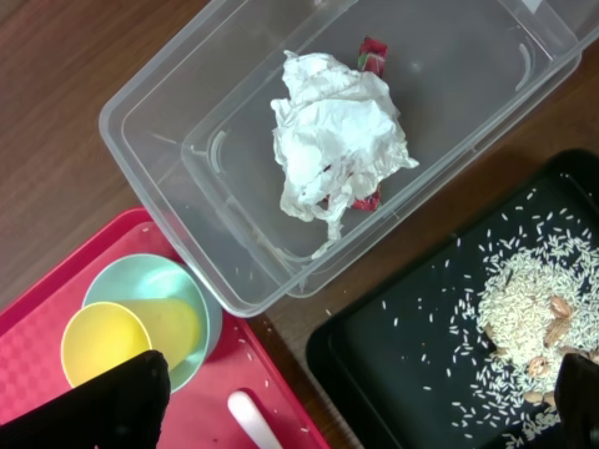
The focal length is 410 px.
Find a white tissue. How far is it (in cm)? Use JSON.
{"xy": [338, 132], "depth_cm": 31.2}
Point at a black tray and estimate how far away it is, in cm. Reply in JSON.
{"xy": [370, 369], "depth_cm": 35.0}
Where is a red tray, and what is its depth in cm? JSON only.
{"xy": [14, 374], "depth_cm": 40.2}
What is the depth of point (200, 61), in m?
0.302
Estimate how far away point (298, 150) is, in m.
0.312
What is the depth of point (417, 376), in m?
0.343
